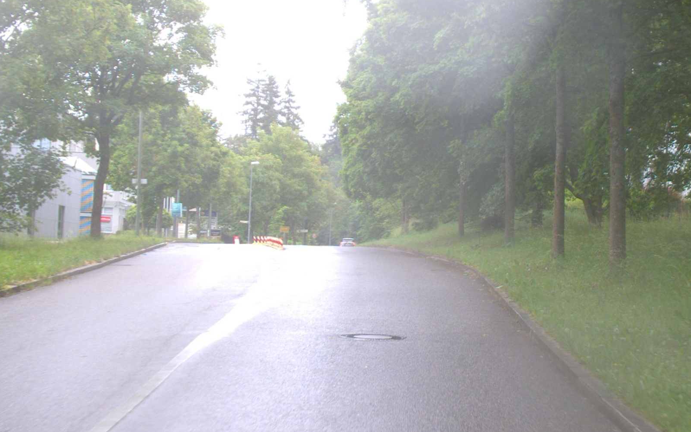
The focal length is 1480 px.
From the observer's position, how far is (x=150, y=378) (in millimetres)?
12296

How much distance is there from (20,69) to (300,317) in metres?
21.5

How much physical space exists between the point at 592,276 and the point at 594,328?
32.5ft

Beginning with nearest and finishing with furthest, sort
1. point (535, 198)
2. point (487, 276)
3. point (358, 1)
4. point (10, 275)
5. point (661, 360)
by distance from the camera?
1. point (661, 360)
2. point (10, 275)
3. point (487, 276)
4. point (535, 198)
5. point (358, 1)

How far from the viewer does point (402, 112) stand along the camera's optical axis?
54834 mm

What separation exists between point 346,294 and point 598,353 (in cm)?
1054

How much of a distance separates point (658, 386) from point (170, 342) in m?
6.12

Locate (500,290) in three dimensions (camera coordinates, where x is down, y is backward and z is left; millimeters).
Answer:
(1291, -25747, -2691)

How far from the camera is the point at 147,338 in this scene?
16.0 meters

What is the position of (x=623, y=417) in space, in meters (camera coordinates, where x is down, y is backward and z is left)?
(1.42, -10.53, -1.98)

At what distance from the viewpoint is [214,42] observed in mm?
51709

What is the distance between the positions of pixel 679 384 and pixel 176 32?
4362 centimetres

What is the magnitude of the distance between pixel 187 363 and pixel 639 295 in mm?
9515

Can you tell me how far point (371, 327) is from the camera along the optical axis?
17.4m

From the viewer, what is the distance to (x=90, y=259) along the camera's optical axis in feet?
108

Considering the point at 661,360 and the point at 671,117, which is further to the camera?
the point at 671,117

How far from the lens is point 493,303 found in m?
22.3

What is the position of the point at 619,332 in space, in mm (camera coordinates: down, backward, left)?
(1176, -15029, -2778)

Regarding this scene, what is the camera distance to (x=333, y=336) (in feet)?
53.0

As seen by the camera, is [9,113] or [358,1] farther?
[358,1]

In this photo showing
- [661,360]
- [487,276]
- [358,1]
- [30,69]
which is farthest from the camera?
[358,1]

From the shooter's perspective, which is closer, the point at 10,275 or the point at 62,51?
the point at 10,275

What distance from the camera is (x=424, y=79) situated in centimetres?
4459
